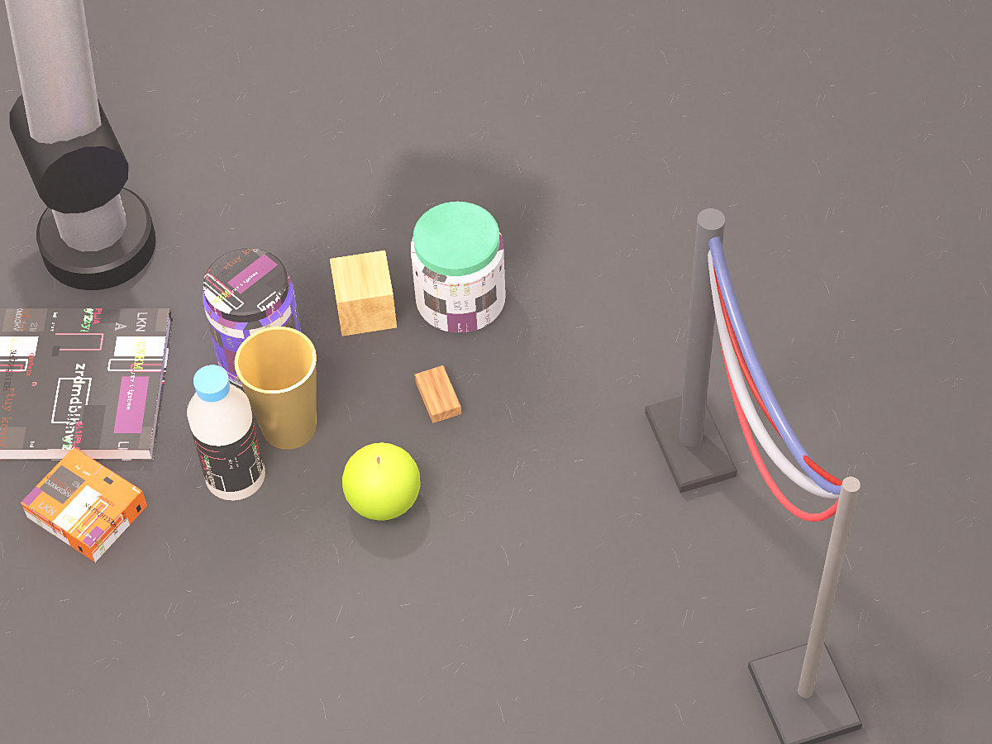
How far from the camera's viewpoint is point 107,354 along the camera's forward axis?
1925 millimetres

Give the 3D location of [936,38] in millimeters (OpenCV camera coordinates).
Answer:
(468, -355, 2154)

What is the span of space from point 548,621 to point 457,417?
230mm

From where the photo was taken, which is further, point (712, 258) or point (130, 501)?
point (130, 501)

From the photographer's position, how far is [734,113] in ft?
6.895

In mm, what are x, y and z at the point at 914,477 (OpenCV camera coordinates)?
(382, 96, 1845)

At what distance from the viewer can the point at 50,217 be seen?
6.573ft

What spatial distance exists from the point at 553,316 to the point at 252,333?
0.302 meters

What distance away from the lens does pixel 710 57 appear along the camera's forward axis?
7.045ft

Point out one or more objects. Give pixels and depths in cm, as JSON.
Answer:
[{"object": "bottle", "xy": [225, 436], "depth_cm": 176.5}, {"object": "box", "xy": [84, 504], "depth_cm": 182.1}]

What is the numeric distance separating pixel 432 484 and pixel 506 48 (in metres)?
0.548

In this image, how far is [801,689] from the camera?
5.576 feet

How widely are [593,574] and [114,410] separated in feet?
1.554

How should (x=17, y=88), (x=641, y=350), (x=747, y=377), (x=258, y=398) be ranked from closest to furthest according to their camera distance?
(x=747, y=377) < (x=258, y=398) < (x=641, y=350) < (x=17, y=88)

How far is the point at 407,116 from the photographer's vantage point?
6.931 feet

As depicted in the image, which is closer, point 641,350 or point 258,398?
point 258,398

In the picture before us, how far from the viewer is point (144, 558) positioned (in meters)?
1.820

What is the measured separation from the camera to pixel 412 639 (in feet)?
5.795
